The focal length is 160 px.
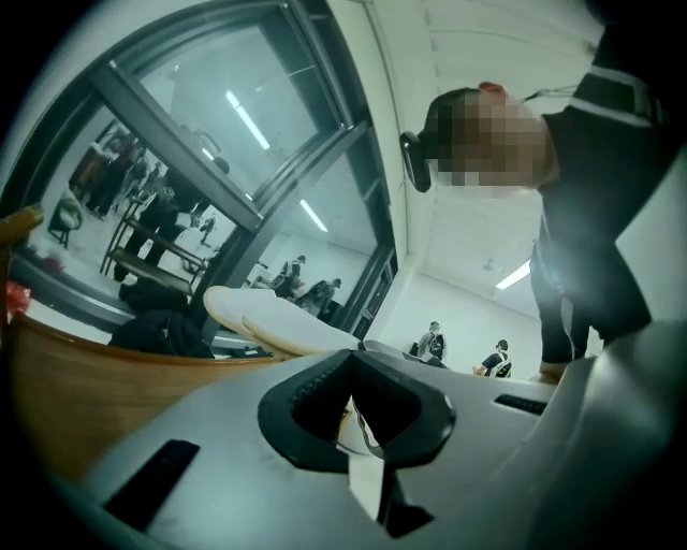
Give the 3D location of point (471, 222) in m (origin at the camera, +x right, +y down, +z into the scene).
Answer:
(1.852, -0.769, 2.023)

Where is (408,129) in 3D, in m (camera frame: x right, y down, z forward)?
(0.549, -1.316, 1.129)

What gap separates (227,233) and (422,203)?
213.1 centimetres

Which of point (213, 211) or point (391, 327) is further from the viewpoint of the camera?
point (391, 327)

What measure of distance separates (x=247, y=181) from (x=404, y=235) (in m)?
2.334

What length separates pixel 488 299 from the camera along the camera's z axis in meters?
3.102

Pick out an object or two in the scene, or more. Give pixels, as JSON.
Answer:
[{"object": "chair", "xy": [87, 388]}, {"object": "slippers", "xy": [274, 323]}]

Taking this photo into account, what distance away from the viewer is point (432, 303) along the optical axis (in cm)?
343.7

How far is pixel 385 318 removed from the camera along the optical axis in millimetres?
2843

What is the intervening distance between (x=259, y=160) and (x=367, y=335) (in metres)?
2.853

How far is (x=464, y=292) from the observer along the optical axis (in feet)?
10.989

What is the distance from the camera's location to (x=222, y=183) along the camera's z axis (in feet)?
1.443

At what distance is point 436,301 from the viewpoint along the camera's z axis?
135.21 inches

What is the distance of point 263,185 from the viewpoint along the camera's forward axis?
661 millimetres

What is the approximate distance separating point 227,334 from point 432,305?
3.726 m

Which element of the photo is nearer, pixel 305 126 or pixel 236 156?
pixel 236 156

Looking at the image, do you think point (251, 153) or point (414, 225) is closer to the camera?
point (251, 153)

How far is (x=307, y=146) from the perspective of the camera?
2.459 ft
